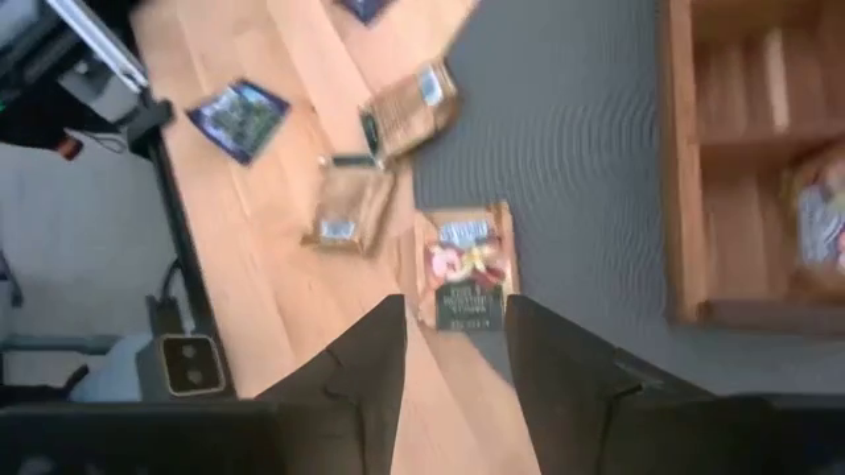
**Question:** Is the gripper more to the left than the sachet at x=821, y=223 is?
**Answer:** yes

